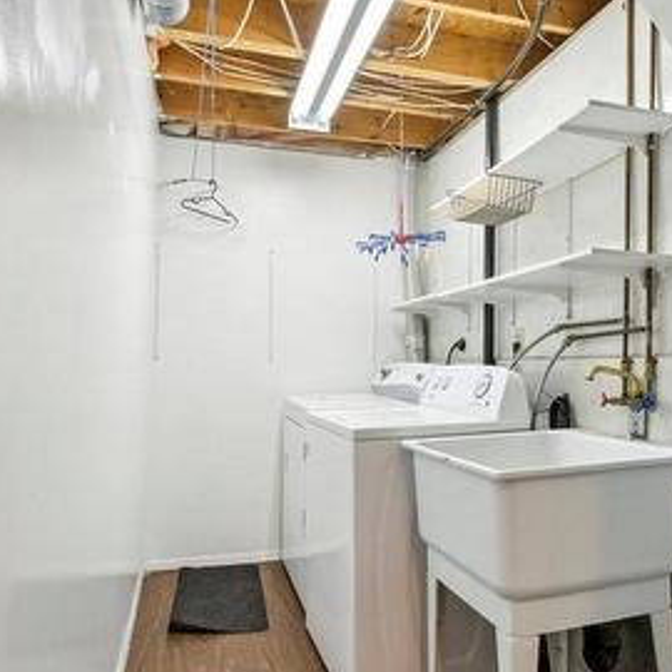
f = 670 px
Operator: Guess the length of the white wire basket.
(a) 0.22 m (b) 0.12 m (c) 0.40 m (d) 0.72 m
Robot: c
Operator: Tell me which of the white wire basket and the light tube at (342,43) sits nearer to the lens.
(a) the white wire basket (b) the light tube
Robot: b
